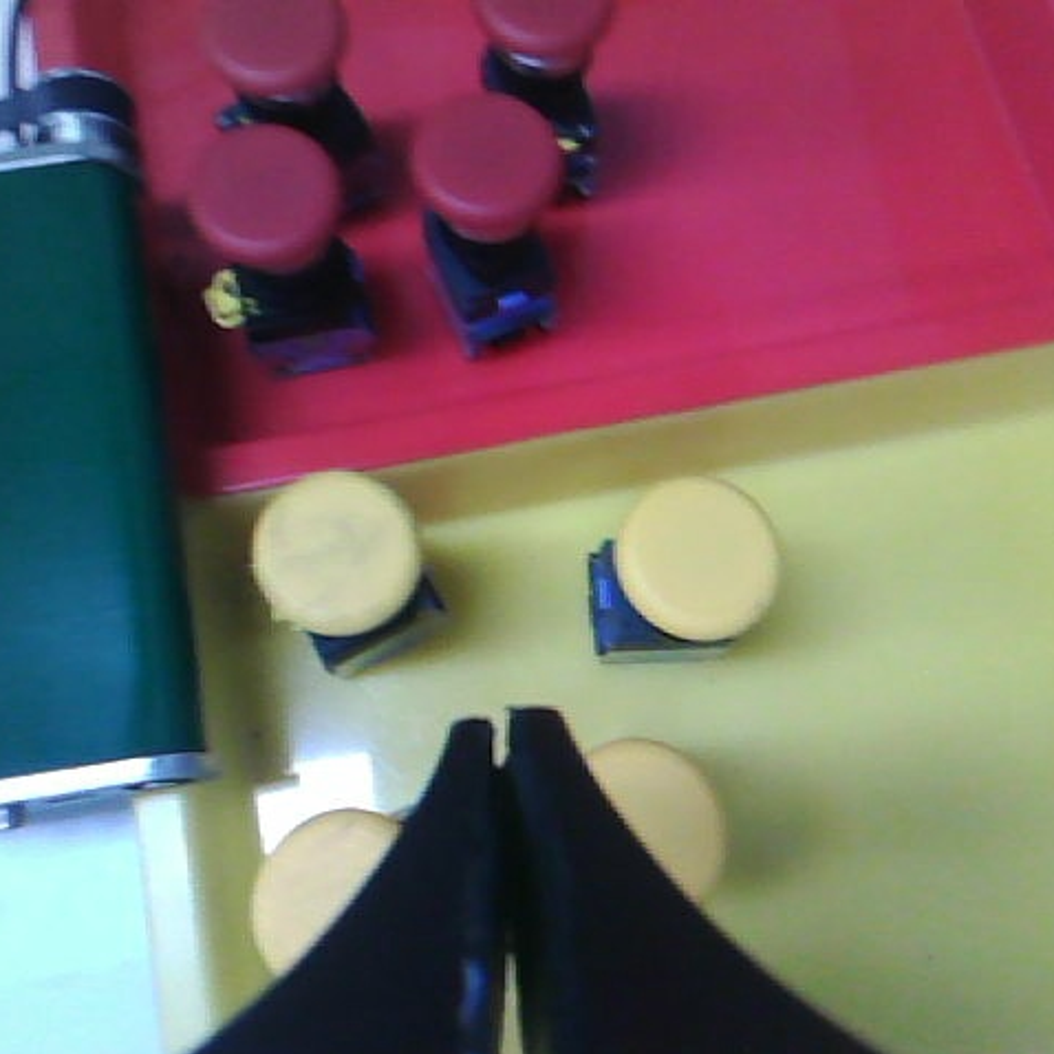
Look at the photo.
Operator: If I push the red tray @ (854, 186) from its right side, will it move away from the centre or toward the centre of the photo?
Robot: toward the centre
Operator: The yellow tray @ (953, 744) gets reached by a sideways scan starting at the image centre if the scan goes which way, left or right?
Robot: right
